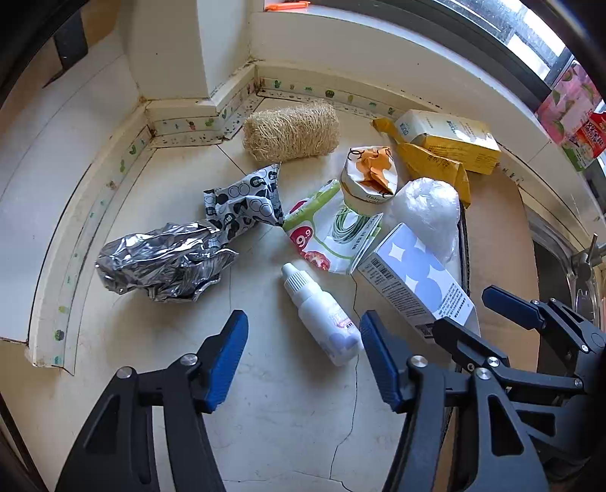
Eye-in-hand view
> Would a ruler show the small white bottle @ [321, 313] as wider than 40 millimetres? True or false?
false
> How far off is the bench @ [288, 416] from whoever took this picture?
It's about 12.8 centimetres away.
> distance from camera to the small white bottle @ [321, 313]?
Estimated at 13.4 centimetres.
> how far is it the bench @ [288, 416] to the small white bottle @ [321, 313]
~7.5 centimetres
